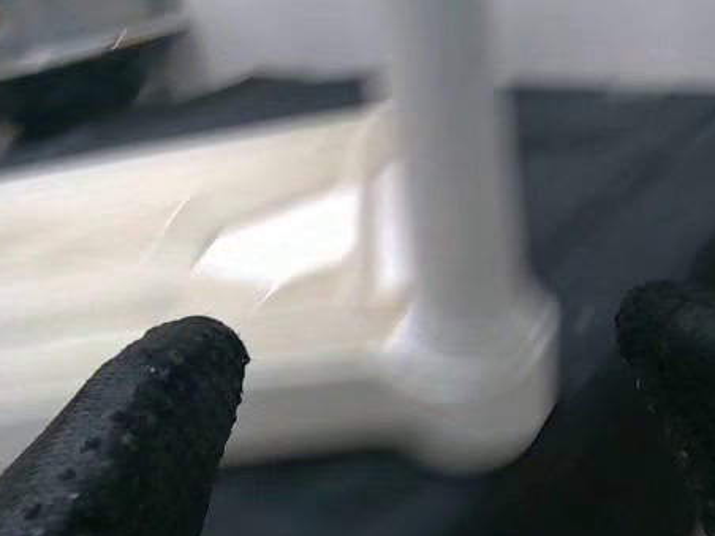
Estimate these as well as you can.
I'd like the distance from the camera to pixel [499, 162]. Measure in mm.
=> 205 mm
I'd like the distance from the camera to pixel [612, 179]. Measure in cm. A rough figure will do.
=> 43 cm
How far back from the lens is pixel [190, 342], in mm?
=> 89 mm
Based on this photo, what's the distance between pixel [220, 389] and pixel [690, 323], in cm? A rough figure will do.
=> 7 cm
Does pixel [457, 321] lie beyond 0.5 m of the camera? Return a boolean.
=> False
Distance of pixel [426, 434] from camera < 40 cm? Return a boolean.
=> True
